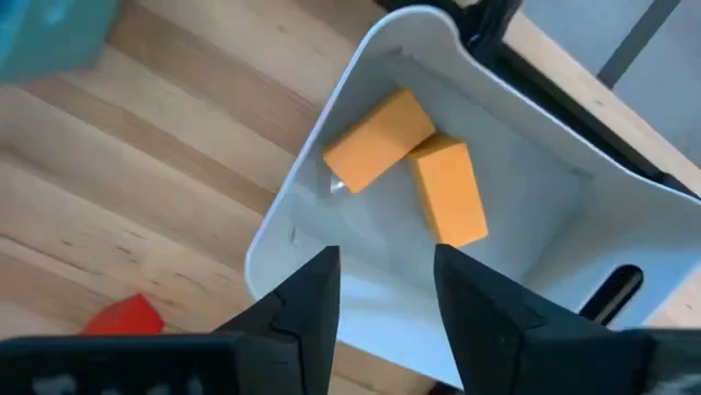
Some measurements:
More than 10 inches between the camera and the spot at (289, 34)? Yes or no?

no

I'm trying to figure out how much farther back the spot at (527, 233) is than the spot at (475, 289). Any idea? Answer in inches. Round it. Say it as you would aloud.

seven inches

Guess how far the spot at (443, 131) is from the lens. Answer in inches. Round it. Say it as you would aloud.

nine inches

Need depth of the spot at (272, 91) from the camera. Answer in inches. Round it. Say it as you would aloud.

eight inches

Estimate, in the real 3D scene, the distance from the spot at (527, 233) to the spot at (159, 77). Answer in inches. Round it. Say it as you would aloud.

ten inches

